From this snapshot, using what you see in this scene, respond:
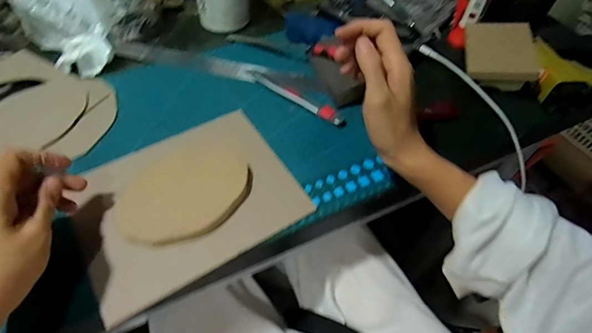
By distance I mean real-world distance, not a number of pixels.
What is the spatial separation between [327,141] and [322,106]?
47mm

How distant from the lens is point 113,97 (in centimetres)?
44.1

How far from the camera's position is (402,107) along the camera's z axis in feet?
1.058

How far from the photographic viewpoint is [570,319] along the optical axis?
0.320m

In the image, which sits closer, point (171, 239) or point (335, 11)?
point (171, 239)

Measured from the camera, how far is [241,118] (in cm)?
43.2

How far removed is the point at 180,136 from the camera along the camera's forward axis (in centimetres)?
41.4

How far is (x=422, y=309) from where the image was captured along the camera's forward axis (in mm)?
450

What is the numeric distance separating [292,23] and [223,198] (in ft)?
0.998

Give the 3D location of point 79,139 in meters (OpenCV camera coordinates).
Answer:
(-0.235, -0.030, 0.398)

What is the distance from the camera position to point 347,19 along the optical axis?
0.522 m

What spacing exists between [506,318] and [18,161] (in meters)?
0.440

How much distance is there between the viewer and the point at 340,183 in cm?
38.2

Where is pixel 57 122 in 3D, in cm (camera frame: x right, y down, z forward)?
(-26.8, -4.9, 41.1)

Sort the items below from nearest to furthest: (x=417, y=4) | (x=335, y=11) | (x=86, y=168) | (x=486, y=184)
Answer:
(x=486, y=184), (x=86, y=168), (x=335, y=11), (x=417, y=4)

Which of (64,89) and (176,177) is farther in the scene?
(64,89)

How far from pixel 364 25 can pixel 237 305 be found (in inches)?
13.31

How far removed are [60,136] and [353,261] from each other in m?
0.367

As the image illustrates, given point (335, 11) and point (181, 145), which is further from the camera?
point (335, 11)

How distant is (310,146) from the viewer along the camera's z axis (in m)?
0.414

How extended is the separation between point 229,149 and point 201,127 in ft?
0.169

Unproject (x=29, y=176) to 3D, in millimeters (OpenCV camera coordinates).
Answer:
(-207, 8, 285)

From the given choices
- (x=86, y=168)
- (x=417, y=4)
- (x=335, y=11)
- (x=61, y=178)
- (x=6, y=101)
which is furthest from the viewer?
(x=417, y=4)
